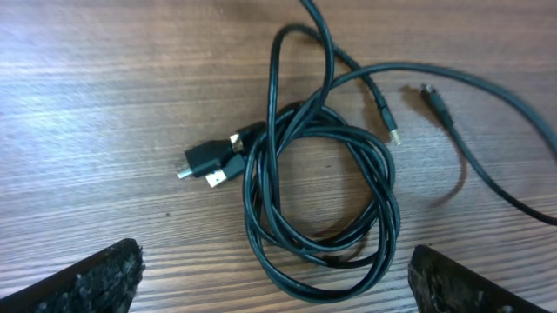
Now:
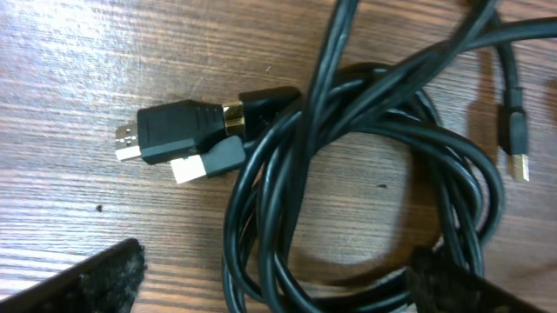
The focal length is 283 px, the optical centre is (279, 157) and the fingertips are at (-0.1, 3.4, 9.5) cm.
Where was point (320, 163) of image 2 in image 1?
[289, 161]
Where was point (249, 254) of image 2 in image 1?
[260, 214]
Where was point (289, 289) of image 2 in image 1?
[286, 227]
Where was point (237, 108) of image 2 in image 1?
[236, 137]
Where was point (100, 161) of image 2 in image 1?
[166, 186]
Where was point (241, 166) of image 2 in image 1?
[243, 170]
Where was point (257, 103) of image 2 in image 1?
[246, 133]
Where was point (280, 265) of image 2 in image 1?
[277, 212]
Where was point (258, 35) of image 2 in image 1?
[238, 100]
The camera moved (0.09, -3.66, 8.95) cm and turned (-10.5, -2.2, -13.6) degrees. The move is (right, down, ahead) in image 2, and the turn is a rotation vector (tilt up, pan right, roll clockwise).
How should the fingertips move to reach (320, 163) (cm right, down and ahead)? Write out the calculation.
Same point in image 1: (289, 161)
Lens distortion: small
With the camera's turn undone = (289, 161) rotated by (10.5, 2.2, 13.6) degrees = (305, 113)
Disparity in y = 113 − 163 = -50 px
Pixels from centre = 113 − 157 = -44 px
Depth = (focal length × move down − pixels from centre × move ahead) / disparity = (283 × (-3.66) − (-44) × 8.95) / (-50) = (-1035.78 − (-393.8)) / (-50) = -641.98 / (-50) = 12.8 cm
Right of the camera = (x − centre x) × depth / focal length = (320 − 279) × 12.8 / 283 = 1.9 cm
Down from the camera = (y − centre y) × depth / focal length = (163 − 157) × 12.8 / 283 = 0.3 cm
From the fingertips = (right, down, depth) − fingertips = (1.9, 0.3, 12.8) − (-0.1, 3.4, 9.5) = (2.0, -3.1, 3.3) cm
Would the fingertips close on that exact spot? no
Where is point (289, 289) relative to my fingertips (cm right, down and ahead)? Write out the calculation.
Same point in image 1: (286, 227)
Lens distortion: small
With the camera's turn undone = (286, 227) rotated by (10.5, 2.2, 13.6) degrees = (286, 175)
Disparity in y = 175 − 289 = -114 px
Pixels from centre = 175 − 157 = 18 px
Depth = (focal length × move down − pixels from centre × move ahead) / disparity = (283 × (-3.66) − 18 × 8.95) / (-114) = (-1035.78 − 161.1) / (-114) = -1196.88 / (-114) = 10.5 cm
Right of the camera = (x − centre x) × depth / focal length = (289 − 279) × 10.5 / 283 = 0.4 cm
Down from the camera = (y − centre y) × depth / focal length = (289 − 157) × 10.5 / 283 = 4.9 cm
From the fingertips = (right, down, depth) − fingertips = (0.4, 4.9, 10.5) − (-0.1, 3.4, 9.5) = (0.5, 1.5, 1.0) cm
Would the fingertips close on that exact spot? no
